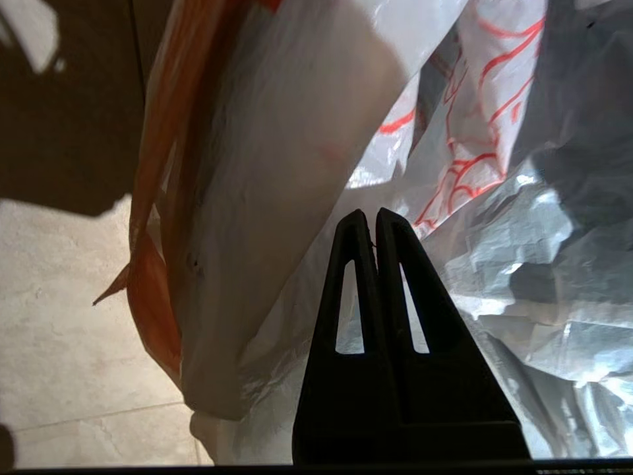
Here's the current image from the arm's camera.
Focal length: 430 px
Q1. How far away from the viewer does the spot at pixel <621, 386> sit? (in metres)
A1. 0.173 metres

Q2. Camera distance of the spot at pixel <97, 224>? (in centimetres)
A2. 36.8 centimetres

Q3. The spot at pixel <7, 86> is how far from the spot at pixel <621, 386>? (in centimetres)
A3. 41.3 centimetres

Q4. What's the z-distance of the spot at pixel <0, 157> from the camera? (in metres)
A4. 0.332 metres

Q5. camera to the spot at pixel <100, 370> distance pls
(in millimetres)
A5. 423 millimetres

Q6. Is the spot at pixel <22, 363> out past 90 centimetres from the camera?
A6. No

